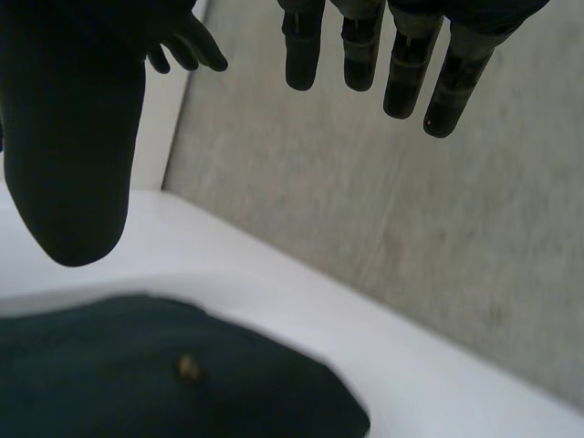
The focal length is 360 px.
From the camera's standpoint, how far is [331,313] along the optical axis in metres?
0.552

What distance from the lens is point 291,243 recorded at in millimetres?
722

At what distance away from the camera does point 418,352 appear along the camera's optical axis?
50.7cm

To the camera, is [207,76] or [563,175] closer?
[563,175]

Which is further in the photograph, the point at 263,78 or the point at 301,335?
the point at 263,78

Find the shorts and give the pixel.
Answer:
[137,374]

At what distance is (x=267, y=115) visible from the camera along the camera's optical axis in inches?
29.54

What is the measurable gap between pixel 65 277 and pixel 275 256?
35.9 cm

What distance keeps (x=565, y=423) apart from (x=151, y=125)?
0.903m

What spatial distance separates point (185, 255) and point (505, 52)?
57.7 centimetres

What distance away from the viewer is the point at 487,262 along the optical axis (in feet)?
1.743

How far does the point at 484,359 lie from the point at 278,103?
1.904 feet

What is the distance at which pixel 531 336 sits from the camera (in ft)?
1.646

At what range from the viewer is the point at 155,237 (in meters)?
0.628

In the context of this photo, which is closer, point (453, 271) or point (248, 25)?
point (453, 271)

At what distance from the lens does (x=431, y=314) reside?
57.6cm

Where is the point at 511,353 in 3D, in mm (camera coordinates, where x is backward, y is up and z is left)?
(-515, -199, -322)

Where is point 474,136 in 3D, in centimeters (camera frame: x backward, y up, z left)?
(-53.8, 12.0, -28.0)
